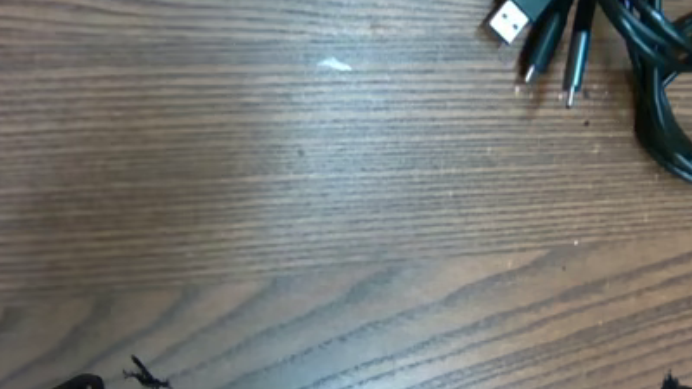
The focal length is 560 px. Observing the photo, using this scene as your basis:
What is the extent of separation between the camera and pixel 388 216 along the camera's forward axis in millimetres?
228

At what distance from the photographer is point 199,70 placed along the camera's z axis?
211mm

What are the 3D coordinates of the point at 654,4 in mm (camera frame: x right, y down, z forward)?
(115, -71, 202)

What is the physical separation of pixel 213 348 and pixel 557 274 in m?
0.149

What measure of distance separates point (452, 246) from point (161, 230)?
11.5 cm

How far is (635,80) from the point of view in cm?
21.8

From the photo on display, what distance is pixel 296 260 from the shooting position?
224mm

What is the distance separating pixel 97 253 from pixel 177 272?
0.094ft

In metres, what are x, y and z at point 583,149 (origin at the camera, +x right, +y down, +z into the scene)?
(0.104, -0.020, 0.238)

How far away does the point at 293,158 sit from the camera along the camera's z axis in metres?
0.220

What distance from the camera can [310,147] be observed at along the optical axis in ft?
0.722

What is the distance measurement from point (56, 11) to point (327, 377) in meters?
0.169

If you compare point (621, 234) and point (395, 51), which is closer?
point (395, 51)

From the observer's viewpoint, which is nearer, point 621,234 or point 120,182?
point 120,182

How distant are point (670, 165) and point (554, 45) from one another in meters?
0.074

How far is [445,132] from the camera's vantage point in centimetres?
22.7

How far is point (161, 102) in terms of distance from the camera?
0.691ft

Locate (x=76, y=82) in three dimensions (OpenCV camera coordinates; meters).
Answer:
(-0.094, -0.039, 0.206)

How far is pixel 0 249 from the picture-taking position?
20.8cm

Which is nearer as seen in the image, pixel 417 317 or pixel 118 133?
pixel 118 133

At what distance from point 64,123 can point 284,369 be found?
0.123 meters
